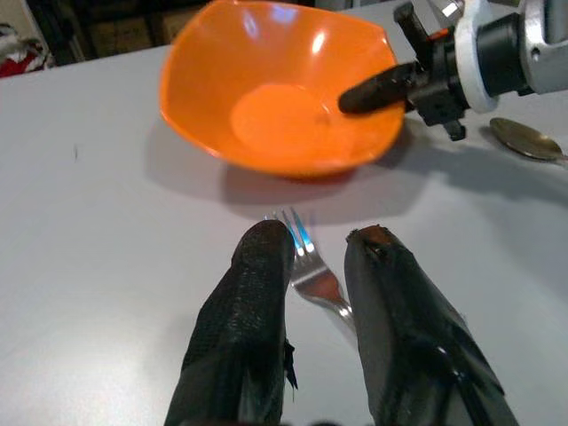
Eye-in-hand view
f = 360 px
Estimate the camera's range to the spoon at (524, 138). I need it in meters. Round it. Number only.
0.32

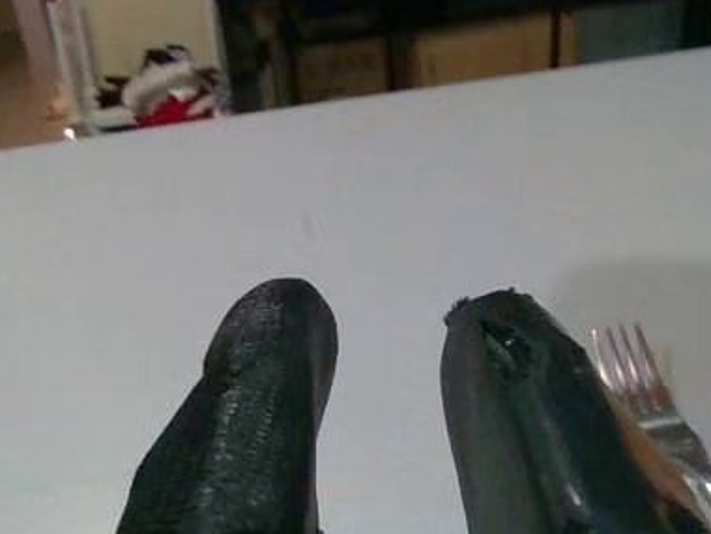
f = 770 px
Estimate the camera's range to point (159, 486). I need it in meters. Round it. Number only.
0.06

